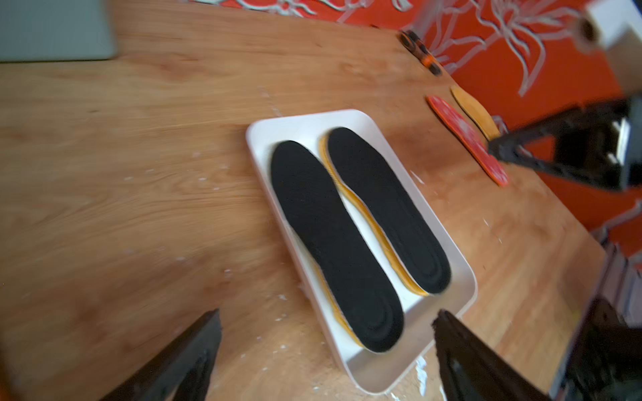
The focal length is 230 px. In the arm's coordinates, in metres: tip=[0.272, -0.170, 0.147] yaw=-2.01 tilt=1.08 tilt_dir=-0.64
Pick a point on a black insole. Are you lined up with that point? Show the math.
Black insole: at (317, 216)
Spot straight below the gripper: (272, 336)
Error right in the picture ~ 0.033 m
Error up in the picture ~ 0.107 m
Picture right, in the arm's axes = (cos(yaw), sin(yaw)) = (cos(-2.01), sin(-2.01)) = (-0.425, -0.905)
Picture up, in the arm's axes = (-sin(yaw), cos(yaw)) = (0.905, -0.425)
Move = error right * picture right + error up * picture up = 0.033 * (-0.425, -0.905) + 0.107 * (0.905, -0.425) = (0.083, -0.075) m
New position = tip + move = (0.272, -0.170) + (0.083, -0.075) = (0.355, -0.245) m
Length of the move = sqrt(0.083**2 + (-0.075)**2) = 0.112 m
Lined up (within 0.02 m)? 0.112 >= 0.02, so no
